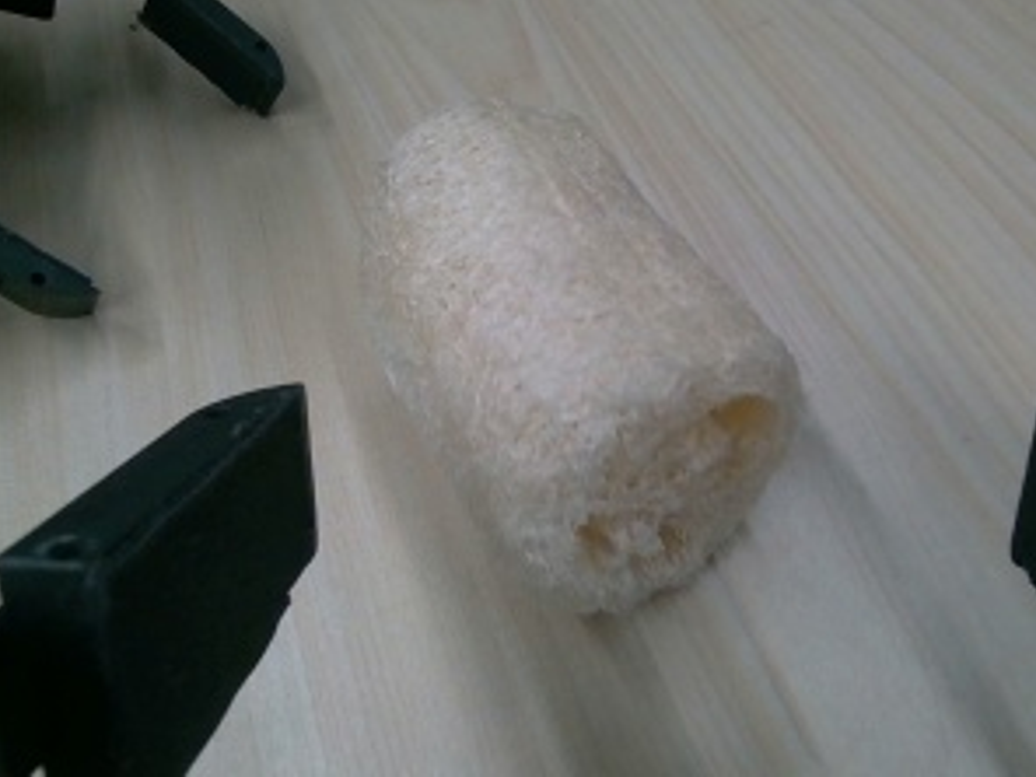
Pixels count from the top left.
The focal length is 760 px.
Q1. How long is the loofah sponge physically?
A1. around 9.6 cm

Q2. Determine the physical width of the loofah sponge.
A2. Best guess: 5.5 cm.

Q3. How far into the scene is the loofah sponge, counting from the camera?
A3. Roughly 11.4 cm from the viewpoint.

